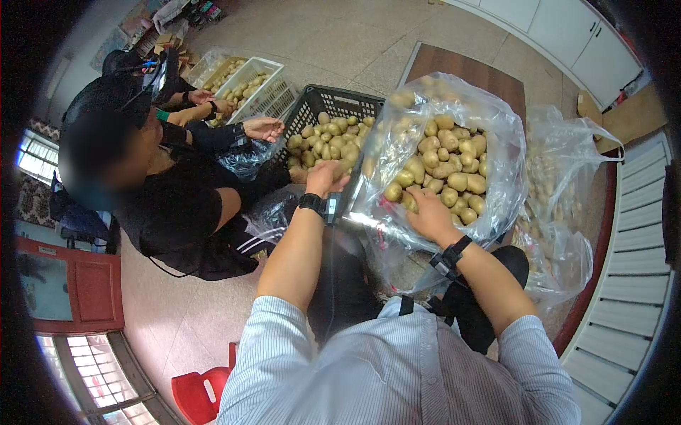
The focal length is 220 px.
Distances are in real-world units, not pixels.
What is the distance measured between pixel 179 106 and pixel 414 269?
1367 mm

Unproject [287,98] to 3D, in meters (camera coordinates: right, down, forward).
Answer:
(-0.333, -0.648, 1.043)

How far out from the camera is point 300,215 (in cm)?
41.5

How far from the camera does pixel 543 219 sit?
60.3cm

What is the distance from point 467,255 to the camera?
36.0 centimetres

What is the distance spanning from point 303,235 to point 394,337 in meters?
0.237

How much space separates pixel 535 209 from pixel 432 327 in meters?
0.678

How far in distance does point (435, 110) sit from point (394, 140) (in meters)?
0.144

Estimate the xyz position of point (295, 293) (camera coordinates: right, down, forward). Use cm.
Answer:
(-8.5, 12.5, 32.9)

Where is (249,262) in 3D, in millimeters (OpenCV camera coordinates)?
(-315, 148, 636)

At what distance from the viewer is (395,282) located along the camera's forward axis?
2.753 feet

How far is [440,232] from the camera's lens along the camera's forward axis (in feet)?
1.389

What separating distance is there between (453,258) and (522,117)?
0.757 metres

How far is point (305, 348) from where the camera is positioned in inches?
10.24

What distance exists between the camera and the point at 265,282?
326 mm

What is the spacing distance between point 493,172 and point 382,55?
3.634 ft

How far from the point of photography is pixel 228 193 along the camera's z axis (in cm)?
49.5

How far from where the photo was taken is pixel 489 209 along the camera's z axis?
0.472 metres
